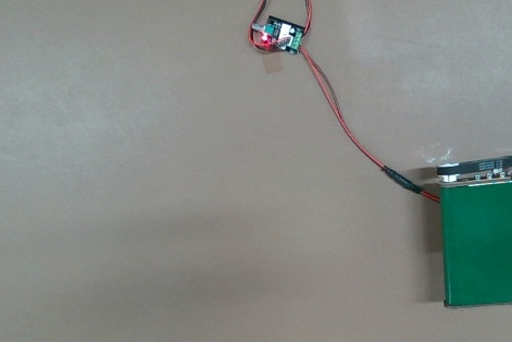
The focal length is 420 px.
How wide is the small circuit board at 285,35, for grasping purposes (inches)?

It's about 1.3 in across.

